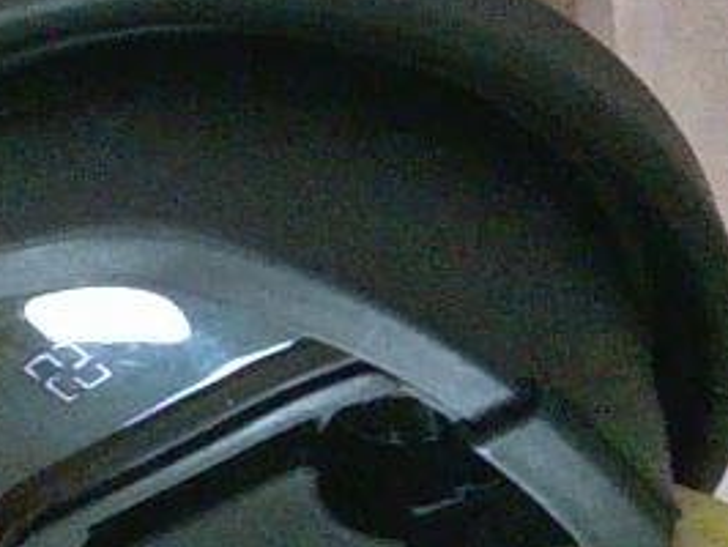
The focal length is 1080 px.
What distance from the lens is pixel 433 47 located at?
0.242ft

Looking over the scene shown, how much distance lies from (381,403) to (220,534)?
0.017 m

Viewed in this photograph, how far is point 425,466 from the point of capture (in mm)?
81

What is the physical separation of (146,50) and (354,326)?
2.4cm

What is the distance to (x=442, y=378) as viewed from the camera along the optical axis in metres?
0.068

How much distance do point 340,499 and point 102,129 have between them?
0.033 meters

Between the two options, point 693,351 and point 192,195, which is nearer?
point 192,195

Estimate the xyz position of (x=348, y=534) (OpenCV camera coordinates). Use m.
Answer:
(-0.001, 0.019, 0.084)

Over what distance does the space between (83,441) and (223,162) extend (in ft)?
0.076

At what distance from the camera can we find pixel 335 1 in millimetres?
70

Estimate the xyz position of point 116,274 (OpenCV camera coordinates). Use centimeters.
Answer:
(-1.5, 0.0, 6.4)

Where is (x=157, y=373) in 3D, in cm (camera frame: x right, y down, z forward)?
(-1.4, 0.7, 7.2)

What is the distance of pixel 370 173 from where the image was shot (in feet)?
0.233

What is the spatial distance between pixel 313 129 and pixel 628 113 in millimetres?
23

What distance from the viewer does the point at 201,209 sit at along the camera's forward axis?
6.4cm

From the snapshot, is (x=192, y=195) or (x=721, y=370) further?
(x=721, y=370)

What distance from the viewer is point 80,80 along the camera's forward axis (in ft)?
0.232

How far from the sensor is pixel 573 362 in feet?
0.243

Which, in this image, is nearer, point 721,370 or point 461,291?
point 461,291

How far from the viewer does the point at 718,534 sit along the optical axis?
8.9cm
